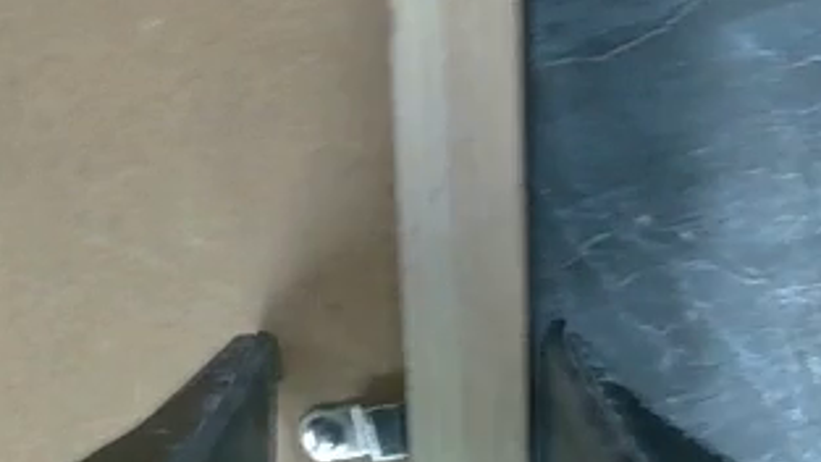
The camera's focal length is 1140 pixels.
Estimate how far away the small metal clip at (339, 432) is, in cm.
16.3
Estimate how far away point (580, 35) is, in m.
0.148
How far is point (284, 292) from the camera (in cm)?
15.9
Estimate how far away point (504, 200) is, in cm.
14.4
